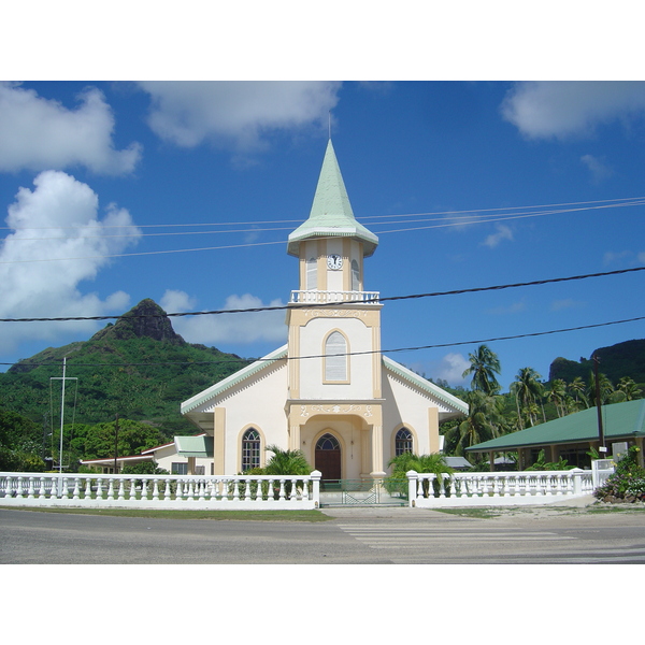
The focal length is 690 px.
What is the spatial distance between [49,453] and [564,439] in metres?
51.3

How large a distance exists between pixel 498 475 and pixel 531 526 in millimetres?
6939

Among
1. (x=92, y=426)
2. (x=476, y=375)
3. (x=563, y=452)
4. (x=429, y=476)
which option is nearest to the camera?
(x=429, y=476)

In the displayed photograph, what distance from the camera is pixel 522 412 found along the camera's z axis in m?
71.1

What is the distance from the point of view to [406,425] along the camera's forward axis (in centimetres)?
3091

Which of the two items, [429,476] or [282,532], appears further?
[429,476]

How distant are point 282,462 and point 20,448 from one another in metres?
40.1

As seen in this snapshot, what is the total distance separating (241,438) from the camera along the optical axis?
29891 mm

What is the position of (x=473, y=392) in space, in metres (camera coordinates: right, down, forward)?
(13.10, 6.11, 60.03)

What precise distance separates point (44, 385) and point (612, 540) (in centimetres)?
7636

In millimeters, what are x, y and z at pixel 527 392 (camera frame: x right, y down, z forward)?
(20069, 6900, 67812)

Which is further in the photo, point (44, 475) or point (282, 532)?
point (44, 475)

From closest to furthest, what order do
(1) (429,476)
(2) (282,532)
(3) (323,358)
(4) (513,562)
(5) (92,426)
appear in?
1. (4) (513,562)
2. (2) (282,532)
3. (1) (429,476)
4. (3) (323,358)
5. (5) (92,426)

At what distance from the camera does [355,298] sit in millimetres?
30484

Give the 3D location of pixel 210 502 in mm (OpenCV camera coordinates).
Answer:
(-3541, 5676, 21812)

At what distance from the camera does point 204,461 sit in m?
41.8

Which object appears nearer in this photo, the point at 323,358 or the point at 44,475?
the point at 44,475

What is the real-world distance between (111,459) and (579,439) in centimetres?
4733

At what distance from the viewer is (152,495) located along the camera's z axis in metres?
22.3

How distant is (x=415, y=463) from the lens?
78.5ft

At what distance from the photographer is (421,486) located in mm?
22188

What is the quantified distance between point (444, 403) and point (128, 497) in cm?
1507

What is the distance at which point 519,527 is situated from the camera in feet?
51.2
